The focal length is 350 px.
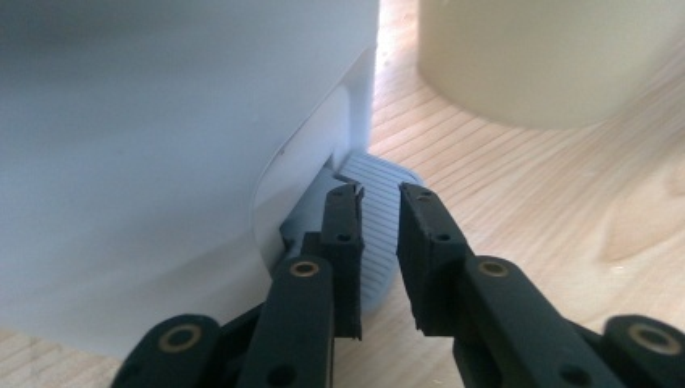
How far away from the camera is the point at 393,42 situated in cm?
25.0

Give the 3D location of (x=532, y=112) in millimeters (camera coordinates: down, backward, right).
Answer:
(-43, -183, 99)

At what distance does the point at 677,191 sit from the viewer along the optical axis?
0.17m

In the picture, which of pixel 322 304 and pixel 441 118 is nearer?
pixel 322 304

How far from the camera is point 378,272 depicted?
125 mm

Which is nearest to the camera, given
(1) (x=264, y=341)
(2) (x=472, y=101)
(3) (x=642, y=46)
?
(1) (x=264, y=341)

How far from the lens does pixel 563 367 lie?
47 millimetres

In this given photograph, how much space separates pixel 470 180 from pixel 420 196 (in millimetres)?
89

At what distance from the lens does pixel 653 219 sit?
0.517ft

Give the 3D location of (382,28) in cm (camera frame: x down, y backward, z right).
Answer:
(-12.5, -26.2, 2.9)

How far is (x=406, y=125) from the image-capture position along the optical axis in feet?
0.65

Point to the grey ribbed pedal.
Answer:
[386,173]

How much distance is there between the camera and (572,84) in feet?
0.54

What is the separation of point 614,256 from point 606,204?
0.092ft

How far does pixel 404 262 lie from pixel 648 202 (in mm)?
146

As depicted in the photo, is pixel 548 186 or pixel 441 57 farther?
pixel 441 57

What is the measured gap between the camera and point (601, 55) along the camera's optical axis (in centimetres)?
15.2
